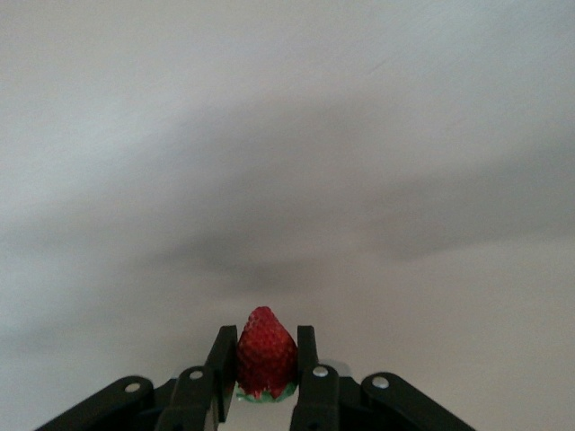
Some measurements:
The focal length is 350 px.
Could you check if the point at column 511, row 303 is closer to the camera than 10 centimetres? No
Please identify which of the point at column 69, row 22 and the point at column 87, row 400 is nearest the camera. the point at column 87, row 400
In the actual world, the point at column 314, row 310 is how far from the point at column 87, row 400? ~19 centimetres
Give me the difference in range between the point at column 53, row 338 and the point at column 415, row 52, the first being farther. 15 centimetres farther.
